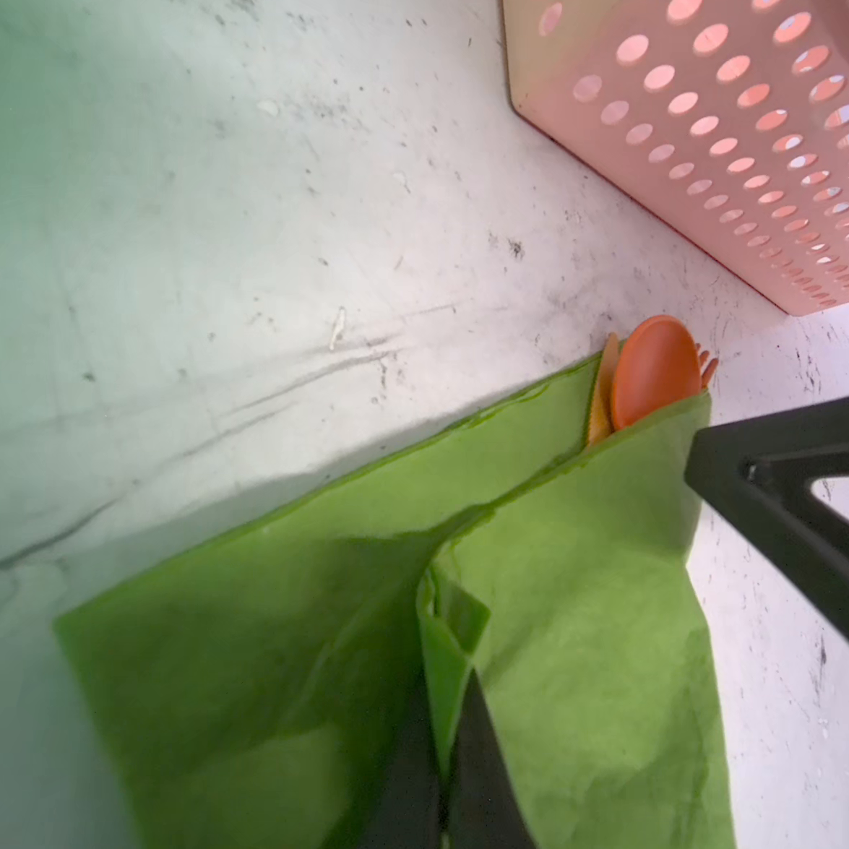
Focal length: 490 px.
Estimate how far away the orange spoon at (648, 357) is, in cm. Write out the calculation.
True size ≈ 2.7 cm
Opposite edges: (635, 329), (671, 404)
Size in the image = √((671 - 635)² + (404 - 329)²) = 83 px
Depth = focal length · true size / size in the image = 490 · 2.7 / 83 = 15.9 cm
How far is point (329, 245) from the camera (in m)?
0.11
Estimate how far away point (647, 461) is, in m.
0.15
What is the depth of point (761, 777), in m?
0.17
